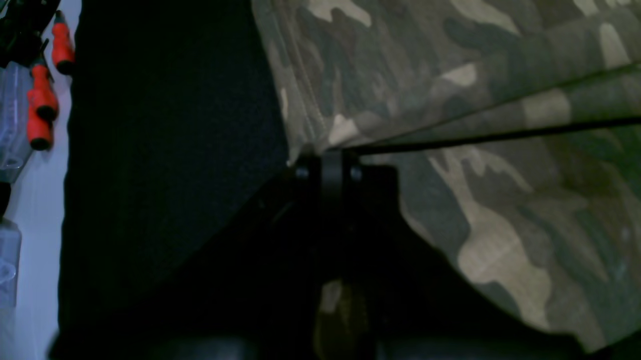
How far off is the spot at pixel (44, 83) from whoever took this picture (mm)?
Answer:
264 millimeters.
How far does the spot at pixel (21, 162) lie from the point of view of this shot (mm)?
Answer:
Estimated at 266 millimeters.
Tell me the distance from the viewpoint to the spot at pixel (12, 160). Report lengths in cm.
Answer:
About 26.5 centimeters from the camera.
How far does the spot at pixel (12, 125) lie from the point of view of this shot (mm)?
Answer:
The camera is 256 millimeters from the spot at pixel (12, 125).
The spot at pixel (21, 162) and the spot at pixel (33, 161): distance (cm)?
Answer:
approx 1.0 centimeters
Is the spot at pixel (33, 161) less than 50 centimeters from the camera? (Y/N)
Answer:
Y
